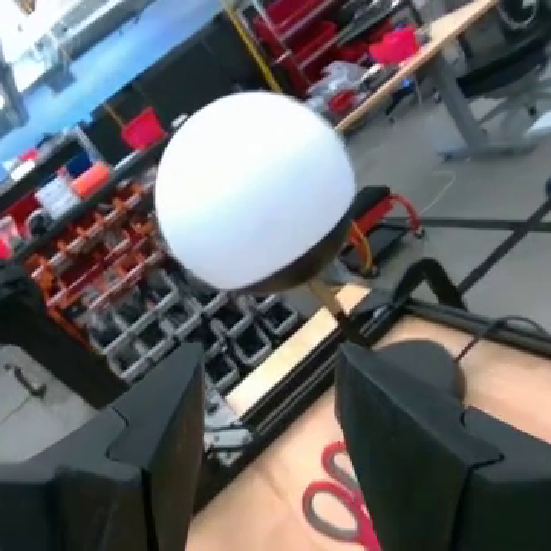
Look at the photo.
> Edge to edge, how wide is the white globe at x=256, y=184? A rough figure will do.
Roughly 7 inches.
> From where this photo was taken, how far away is the red-handled scissors at x=342, y=489? A rough figure will do.
Roughly 21 inches.
> What is the depth value of the white globe at x=256, y=184? A rough figure will do.
Roughly 17 inches.
